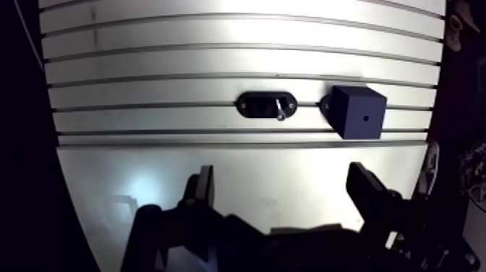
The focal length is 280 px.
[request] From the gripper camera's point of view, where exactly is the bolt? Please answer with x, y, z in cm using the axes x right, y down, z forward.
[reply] (7.6, -3.5, 43.5)
